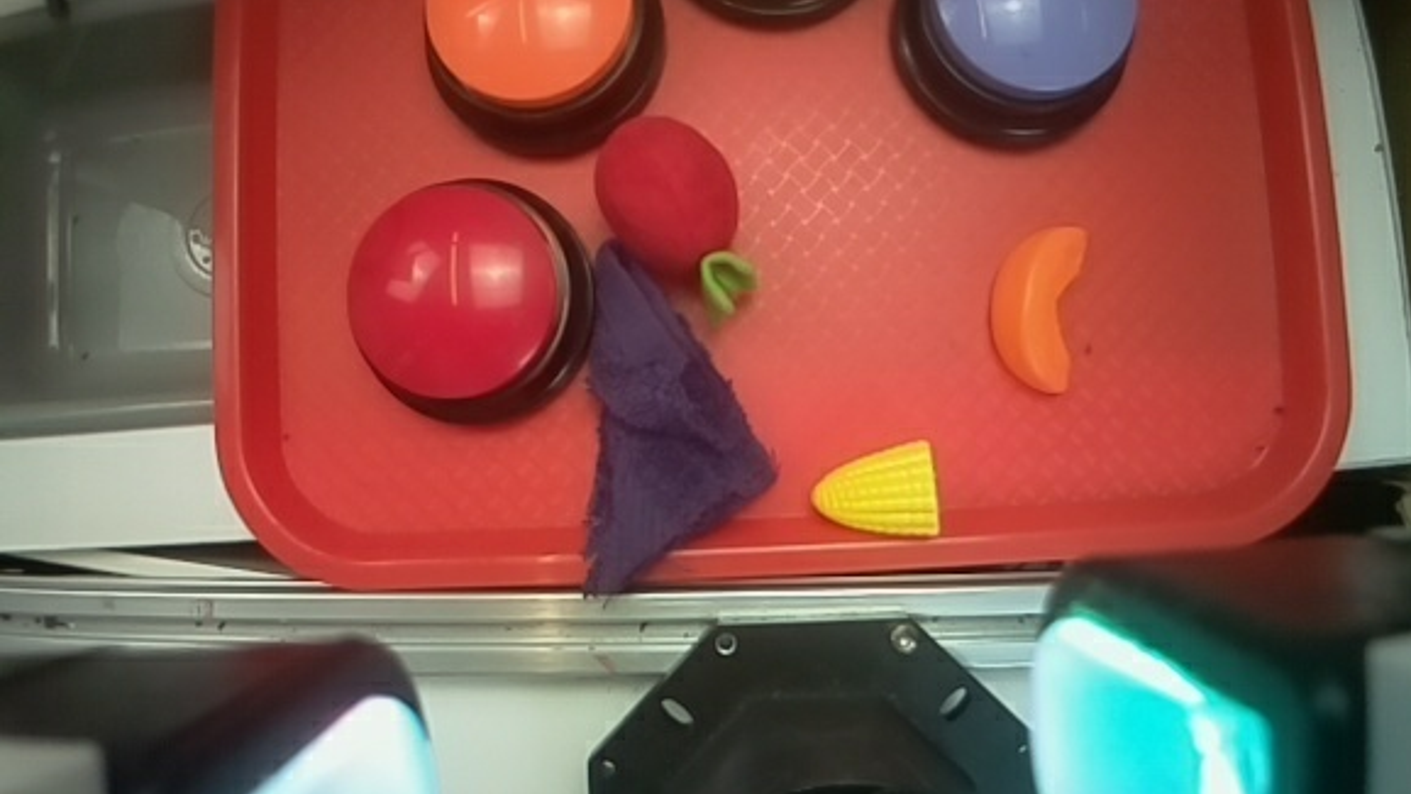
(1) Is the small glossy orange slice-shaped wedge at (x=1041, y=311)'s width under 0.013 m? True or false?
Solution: false
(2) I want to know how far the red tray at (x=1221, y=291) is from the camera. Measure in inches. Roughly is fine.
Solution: around 12 in
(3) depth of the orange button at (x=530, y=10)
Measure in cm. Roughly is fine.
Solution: around 26 cm
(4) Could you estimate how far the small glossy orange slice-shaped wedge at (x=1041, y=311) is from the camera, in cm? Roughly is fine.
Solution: around 28 cm
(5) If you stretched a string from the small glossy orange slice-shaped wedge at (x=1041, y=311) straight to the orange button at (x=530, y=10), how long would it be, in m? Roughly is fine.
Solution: around 0.20 m
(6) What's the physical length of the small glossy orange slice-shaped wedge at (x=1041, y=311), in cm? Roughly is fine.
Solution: around 5 cm
